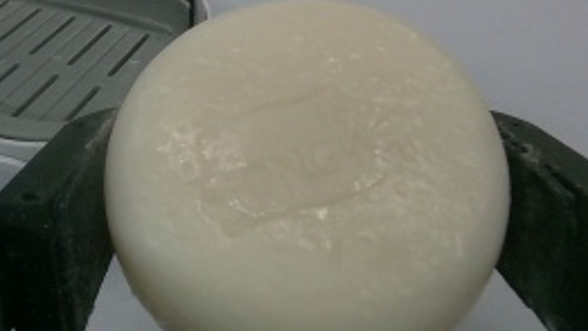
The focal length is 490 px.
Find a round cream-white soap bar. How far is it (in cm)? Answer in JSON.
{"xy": [305, 172], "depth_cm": 7.2}
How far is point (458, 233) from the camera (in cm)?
6.8
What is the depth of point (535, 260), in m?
0.076
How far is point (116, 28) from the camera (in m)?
0.180
